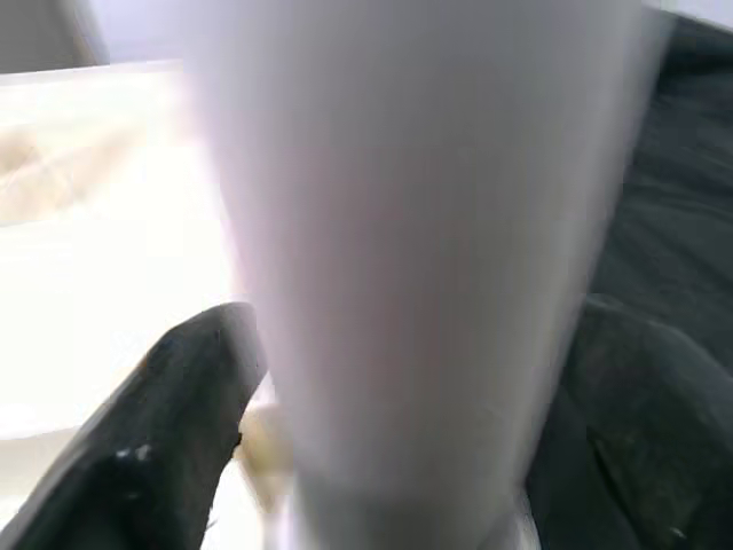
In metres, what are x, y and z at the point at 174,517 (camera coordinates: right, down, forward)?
(-0.025, 0.033, 0.060)

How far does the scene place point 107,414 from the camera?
6.1cm

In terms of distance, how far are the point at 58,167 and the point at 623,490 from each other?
34.4 centimetres

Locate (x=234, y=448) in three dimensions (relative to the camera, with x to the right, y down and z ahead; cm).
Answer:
(-2.1, 2.8, 7.2)

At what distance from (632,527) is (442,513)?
2.9 cm

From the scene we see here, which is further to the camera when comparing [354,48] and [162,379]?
[162,379]

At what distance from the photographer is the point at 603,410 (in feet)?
0.239

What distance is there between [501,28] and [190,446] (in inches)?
2.43

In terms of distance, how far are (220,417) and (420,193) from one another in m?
0.047

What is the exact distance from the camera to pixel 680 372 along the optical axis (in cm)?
6.5

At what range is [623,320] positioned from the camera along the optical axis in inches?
2.94

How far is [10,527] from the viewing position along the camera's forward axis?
0.179ft

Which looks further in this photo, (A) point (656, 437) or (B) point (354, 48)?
(A) point (656, 437)

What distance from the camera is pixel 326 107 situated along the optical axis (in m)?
0.043

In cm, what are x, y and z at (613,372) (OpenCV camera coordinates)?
(3.9, 1.7, 7.4)

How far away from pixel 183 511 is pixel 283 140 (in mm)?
50

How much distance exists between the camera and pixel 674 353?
0.222 feet

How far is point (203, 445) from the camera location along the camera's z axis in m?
0.065

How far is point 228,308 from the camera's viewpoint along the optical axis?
0.081 m

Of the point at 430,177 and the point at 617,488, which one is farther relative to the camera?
the point at 617,488
